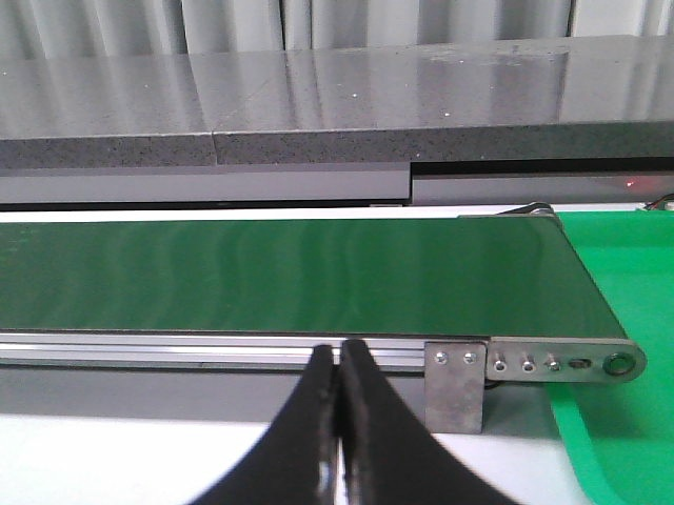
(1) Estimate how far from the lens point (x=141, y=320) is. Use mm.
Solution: 318 millimetres.
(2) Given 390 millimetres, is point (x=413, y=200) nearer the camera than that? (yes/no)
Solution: No.
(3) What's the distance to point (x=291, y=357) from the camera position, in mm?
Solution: 303 millimetres.
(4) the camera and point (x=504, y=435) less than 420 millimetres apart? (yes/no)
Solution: Yes.
